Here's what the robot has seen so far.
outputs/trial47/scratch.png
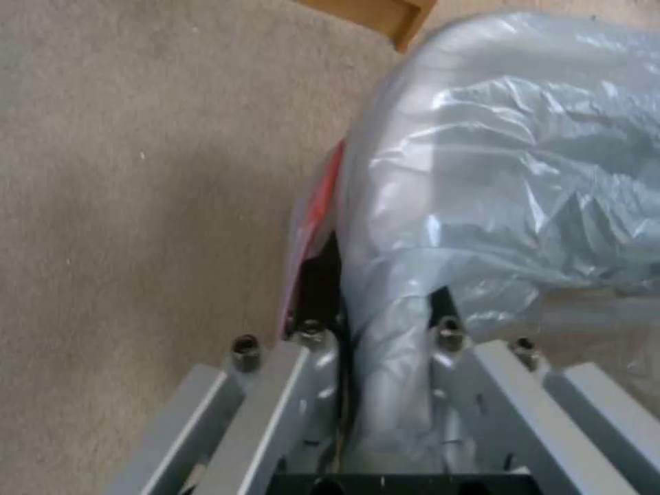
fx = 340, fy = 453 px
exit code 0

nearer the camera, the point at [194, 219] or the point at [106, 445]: point at [106, 445]
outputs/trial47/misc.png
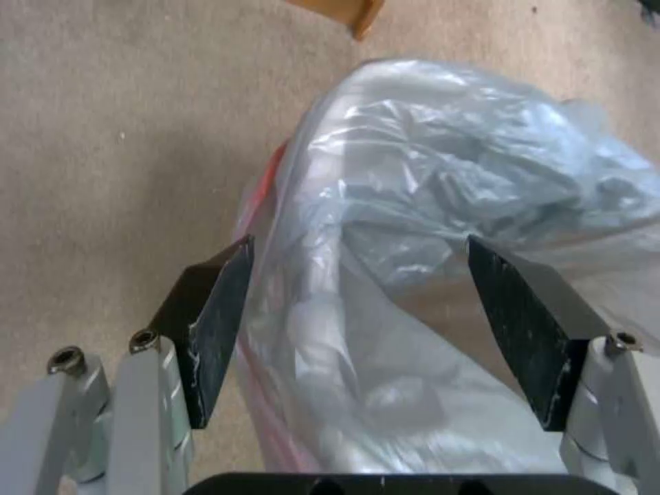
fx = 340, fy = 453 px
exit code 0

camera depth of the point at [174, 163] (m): 0.37
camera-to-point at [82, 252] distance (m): 0.32
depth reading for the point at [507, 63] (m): 0.59
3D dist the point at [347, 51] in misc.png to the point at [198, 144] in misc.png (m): 0.23
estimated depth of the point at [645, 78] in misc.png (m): 0.78
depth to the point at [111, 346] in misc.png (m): 0.32
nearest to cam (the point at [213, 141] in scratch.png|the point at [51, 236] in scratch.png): point at [51, 236] in scratch.png
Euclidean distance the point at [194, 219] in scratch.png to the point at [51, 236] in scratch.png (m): 0.11
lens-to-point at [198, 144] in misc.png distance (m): 0.38
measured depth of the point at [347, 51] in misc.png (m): 0.47
